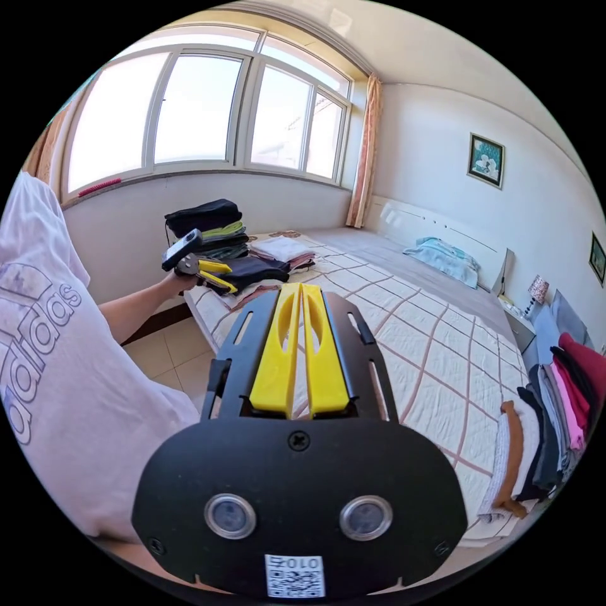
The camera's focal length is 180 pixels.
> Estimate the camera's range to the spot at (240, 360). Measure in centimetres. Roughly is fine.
7 centimetres.
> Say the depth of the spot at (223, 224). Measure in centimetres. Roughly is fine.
89 centimetres.
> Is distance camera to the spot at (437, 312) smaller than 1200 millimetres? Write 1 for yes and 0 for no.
1
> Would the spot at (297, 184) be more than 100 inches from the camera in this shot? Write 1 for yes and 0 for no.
0
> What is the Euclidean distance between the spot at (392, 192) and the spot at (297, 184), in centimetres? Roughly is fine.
149 centimetres.
